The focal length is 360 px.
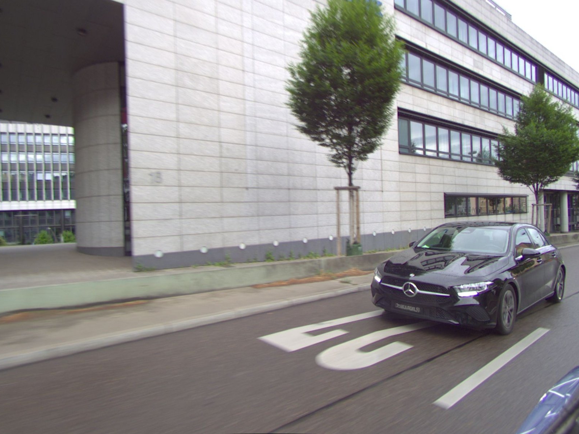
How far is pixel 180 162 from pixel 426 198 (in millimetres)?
14301

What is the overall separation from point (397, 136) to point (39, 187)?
76.7 meters

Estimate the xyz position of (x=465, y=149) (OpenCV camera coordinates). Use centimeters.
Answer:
(1196, -443, 2509)

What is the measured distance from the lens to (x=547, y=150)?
1893cm

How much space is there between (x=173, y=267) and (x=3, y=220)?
7929 cm

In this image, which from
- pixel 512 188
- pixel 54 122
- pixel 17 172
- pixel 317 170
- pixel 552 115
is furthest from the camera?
pixel 17 172

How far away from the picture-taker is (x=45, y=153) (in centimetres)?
7167

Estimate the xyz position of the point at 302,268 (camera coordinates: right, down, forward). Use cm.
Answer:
(27, 108, 781)

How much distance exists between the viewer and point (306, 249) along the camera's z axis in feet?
47.5

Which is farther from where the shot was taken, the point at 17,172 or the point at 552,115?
the point at 17,172

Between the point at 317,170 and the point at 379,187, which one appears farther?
the point at 379,187

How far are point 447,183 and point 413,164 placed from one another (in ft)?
11.8

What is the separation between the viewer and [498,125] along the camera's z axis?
26.5 m

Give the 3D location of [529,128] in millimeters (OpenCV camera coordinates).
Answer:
(12507, -4417, 19329)

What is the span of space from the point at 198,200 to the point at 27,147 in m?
76.8

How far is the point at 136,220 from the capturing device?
10.3 metres

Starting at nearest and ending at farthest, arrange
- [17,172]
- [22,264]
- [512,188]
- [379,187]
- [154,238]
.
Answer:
[154,238], [22,264], [379,187], [512,188], [17,172]

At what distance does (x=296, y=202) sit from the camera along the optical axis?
46.8ft

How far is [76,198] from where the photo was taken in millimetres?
14965

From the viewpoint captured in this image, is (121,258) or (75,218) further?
(75,218)

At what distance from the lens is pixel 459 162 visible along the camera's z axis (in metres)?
22.8

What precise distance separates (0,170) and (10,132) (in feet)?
24.4

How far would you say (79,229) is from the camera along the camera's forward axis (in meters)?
14.8
